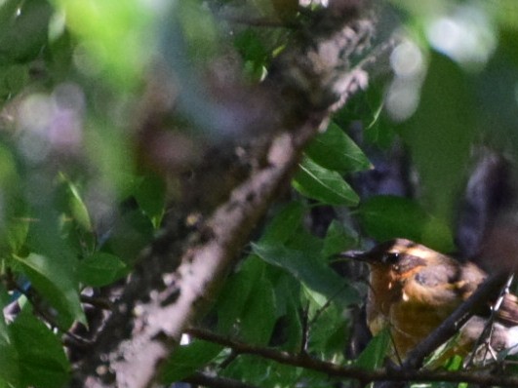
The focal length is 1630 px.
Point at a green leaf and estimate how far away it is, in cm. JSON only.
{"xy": [443, 135], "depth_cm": 89.5}
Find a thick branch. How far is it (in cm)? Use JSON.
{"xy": [413, 375], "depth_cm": 136.0}
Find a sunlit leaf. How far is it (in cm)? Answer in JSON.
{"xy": [39, 354], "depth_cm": 131.3}
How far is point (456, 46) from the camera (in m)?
0.90
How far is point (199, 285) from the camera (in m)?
1.06
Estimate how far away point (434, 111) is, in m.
0.90
